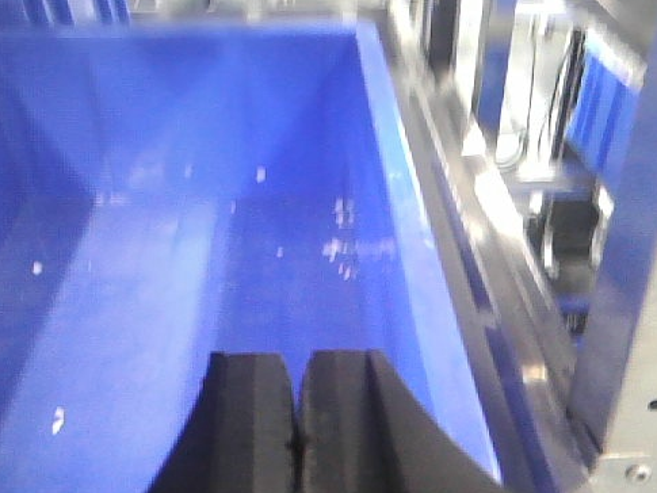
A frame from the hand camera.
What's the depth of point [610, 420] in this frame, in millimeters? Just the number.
387

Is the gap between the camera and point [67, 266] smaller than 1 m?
yes

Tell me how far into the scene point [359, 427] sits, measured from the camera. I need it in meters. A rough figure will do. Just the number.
0.10

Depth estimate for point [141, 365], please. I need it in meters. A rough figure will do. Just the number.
0.48

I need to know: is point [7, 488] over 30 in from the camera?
no

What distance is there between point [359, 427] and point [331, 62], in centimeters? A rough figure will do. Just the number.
52

